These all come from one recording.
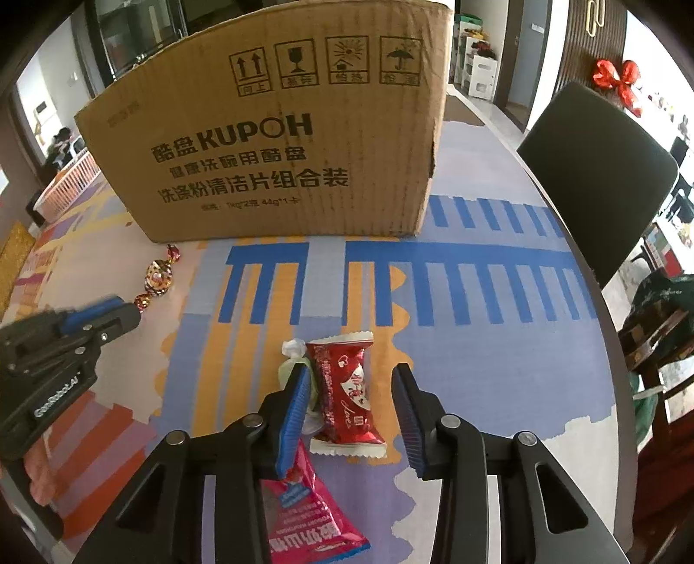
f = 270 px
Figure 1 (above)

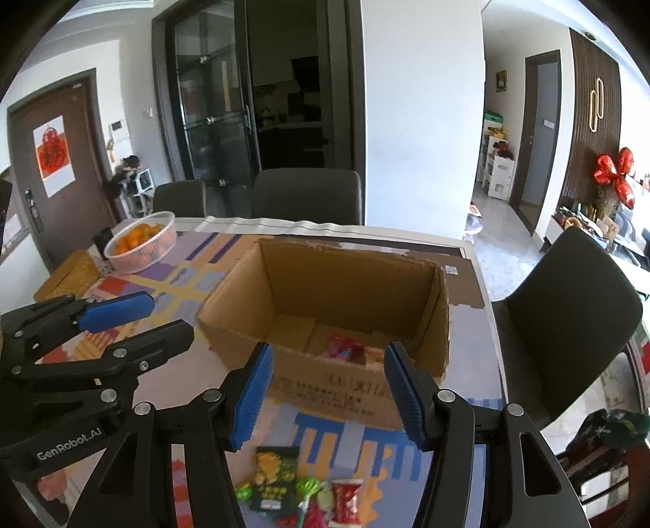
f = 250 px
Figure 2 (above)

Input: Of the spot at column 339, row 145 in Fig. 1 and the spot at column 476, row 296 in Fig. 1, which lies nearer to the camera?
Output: The spot at column 339, row 145 in Fig. 1.
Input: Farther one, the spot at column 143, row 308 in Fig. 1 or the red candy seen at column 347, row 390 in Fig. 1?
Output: The spot at column 143, row 308 in Fig. 1.
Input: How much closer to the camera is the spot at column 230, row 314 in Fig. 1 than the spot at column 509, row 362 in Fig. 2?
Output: 14.4 inches.
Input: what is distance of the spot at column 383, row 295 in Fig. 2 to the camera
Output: 12.3 inches.
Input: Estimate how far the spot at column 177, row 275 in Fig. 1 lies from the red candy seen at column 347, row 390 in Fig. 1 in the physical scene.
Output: 6.2 inches.
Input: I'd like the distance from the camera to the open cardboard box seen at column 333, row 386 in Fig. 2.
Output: 8.1 inches.
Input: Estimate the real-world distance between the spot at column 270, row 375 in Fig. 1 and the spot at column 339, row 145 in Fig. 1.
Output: 4.9 inches.
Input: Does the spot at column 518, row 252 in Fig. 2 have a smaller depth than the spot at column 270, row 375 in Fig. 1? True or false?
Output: False.
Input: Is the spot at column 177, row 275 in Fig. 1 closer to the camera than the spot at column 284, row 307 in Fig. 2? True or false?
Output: True.
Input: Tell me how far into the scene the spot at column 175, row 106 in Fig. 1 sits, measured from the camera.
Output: 3.4 inches.
